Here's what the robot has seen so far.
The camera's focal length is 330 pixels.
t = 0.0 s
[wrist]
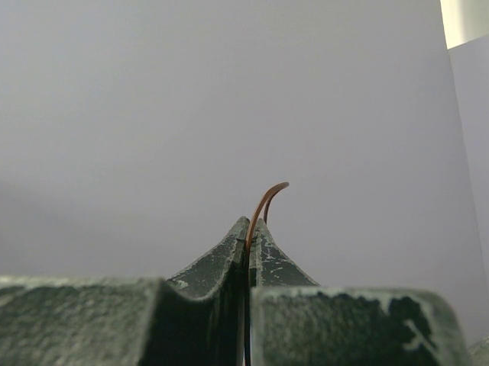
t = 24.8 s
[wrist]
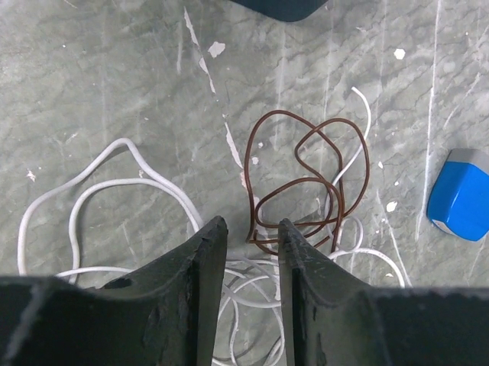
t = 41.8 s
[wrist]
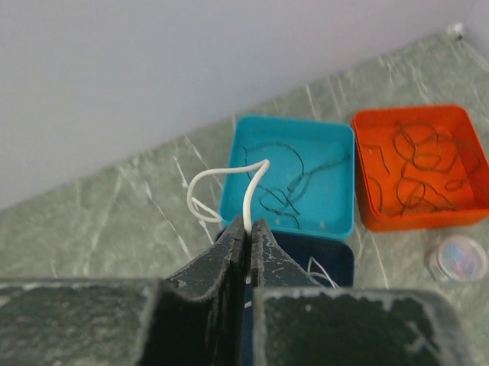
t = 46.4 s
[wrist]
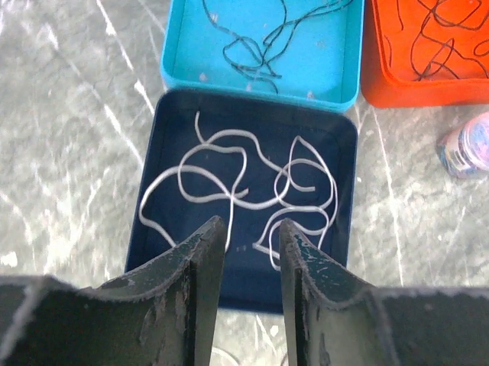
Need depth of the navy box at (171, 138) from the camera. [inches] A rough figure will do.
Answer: 13 inches
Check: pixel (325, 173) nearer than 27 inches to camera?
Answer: Yes
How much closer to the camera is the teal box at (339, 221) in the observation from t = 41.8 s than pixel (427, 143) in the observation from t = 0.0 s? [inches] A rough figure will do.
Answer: 15 inches
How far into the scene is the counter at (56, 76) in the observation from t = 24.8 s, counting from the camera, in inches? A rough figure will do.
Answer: 6 inches
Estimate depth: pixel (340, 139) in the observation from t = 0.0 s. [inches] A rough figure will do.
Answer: 31 inches
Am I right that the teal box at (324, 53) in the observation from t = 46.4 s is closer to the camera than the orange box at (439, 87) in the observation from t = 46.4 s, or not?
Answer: No
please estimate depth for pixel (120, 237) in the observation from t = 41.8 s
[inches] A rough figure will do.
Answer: 20 inches
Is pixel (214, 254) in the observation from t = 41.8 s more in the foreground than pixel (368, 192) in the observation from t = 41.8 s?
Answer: Yes
